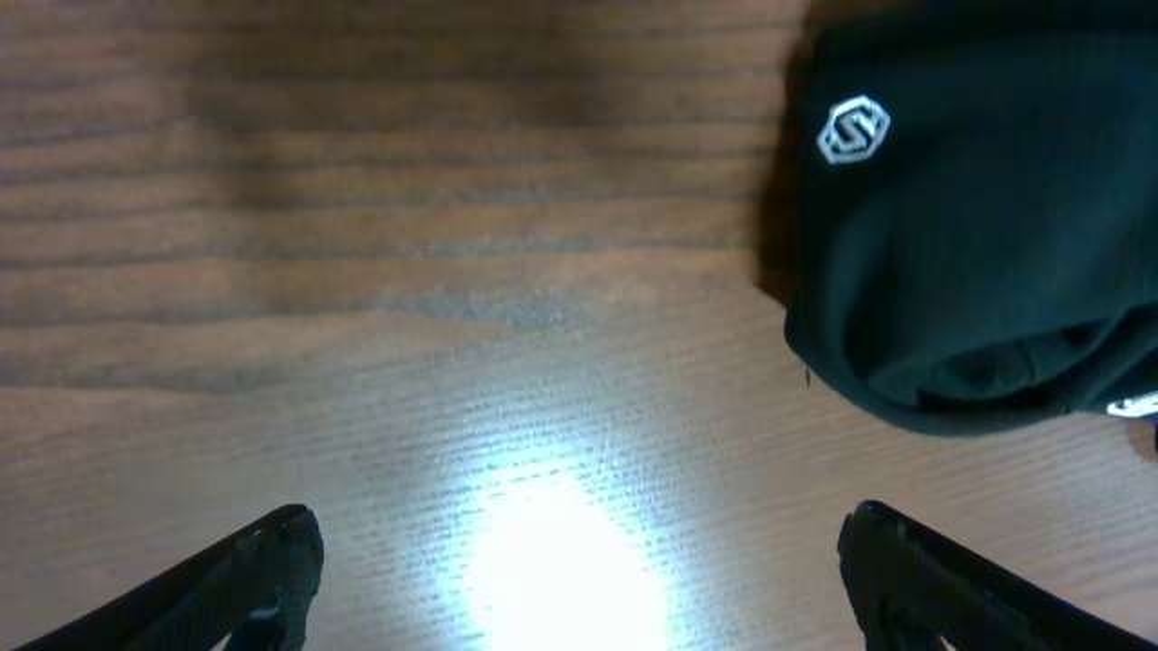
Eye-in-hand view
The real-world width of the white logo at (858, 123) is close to 15 mm.
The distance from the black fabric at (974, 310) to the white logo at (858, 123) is 59 mm.
